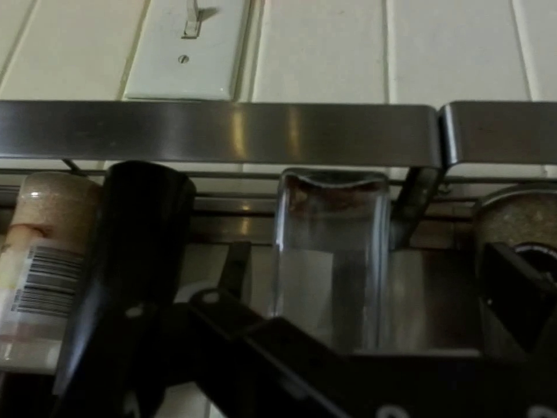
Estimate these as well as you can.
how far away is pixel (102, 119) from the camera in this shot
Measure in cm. 16.0 centimeters or so.
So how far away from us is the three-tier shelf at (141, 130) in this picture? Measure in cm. Estimated at 15.7 centimeters.
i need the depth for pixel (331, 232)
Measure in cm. Maybe 16.3 centimeters.
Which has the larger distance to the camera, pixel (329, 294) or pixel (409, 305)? It would be pixel (409, 305).
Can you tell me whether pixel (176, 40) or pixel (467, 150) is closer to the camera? Pixel (467, 150) is closer.
